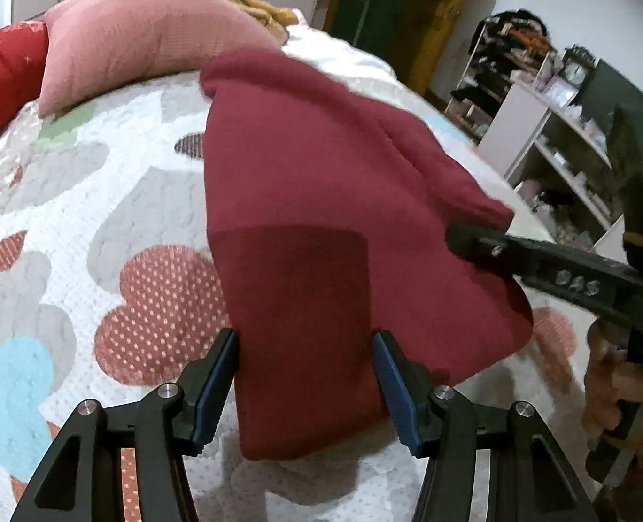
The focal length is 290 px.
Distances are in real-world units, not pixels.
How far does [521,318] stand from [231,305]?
0.16 metres

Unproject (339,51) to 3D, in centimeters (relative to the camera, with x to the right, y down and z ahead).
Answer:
(5.5, -54.0, 60.4)

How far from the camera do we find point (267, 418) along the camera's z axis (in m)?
0.10

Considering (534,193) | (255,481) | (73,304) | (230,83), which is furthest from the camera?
(534,193)

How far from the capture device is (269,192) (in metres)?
0.13

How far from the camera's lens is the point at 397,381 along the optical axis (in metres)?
0.09

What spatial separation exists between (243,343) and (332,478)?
7.7cm

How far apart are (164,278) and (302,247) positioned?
88 mm

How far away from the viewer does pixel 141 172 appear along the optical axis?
0.658 ft

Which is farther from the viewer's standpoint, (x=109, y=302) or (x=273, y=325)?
(x=109, y=302)

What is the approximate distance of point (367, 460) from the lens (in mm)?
116

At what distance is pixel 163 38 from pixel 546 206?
163.1 cm

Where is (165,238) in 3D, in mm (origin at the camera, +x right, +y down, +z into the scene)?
(-101, -15, 168)

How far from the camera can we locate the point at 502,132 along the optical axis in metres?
1.27

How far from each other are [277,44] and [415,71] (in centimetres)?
229.7

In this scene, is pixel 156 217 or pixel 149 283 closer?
pixel 149 283

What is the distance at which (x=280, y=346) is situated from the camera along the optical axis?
4.33 inches

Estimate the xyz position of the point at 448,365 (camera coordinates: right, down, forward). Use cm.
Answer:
(6.3, 5.1, 12.7)

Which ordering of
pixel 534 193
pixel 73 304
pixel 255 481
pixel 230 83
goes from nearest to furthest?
pixel 255 481
pixel 73 304
pixel 230 83
pixel 534 193

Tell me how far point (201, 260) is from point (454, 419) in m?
0.15

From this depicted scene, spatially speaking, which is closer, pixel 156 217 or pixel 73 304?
pixel 73 304

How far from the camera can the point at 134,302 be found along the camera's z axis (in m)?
0.14

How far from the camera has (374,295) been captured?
0.427ft
